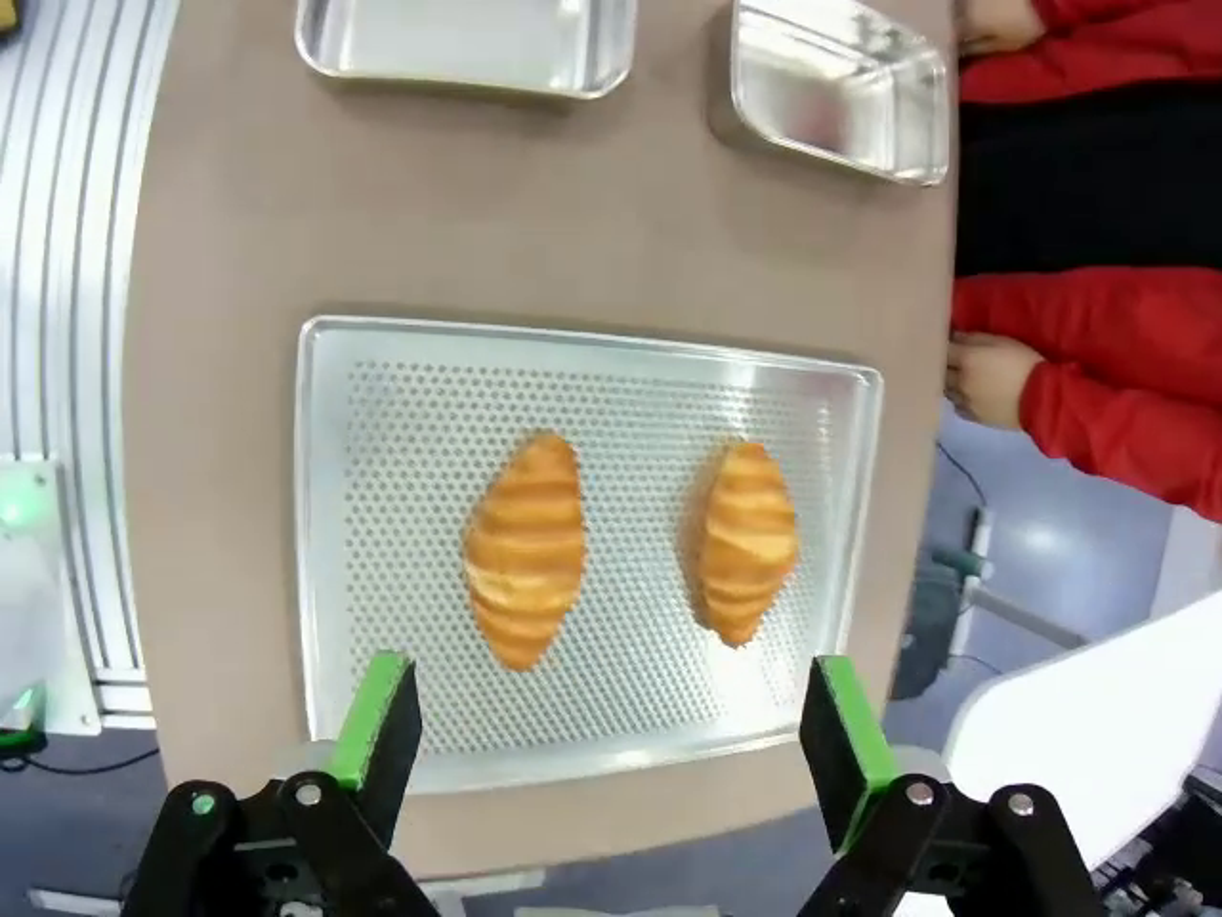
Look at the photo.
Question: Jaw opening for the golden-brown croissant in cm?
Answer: 7.1 centimetres

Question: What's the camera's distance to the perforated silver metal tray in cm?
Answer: 38.5 centimetres

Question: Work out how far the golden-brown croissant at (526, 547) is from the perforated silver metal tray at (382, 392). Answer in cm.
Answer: 12.2 centimetres

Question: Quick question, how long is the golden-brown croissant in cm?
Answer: 14.3 centimetres

